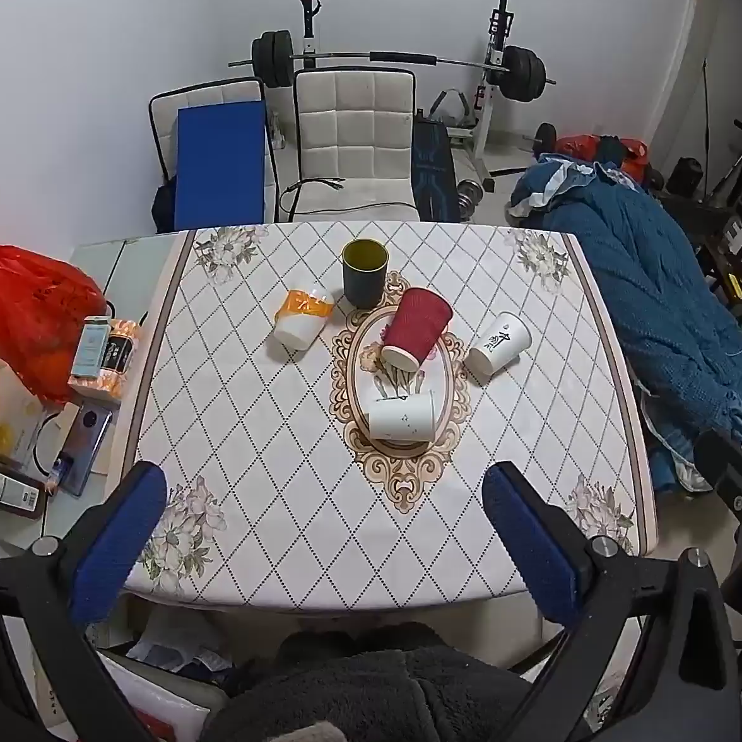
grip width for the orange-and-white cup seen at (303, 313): 2.7in.
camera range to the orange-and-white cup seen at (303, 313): 22.5in.
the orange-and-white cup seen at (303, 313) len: 4.2in.
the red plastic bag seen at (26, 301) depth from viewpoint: 19.6in.
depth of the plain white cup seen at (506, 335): 21.1in.
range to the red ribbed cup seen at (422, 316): 21.7in.
